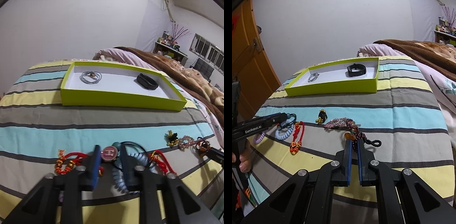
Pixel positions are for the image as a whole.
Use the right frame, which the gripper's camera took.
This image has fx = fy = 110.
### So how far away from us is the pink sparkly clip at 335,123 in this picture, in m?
0.177

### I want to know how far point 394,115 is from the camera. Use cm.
15.9

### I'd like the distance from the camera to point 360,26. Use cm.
101.5

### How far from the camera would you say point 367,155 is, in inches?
3.3

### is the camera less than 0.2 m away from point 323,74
no

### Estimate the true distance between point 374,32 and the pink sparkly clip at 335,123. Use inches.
58.0

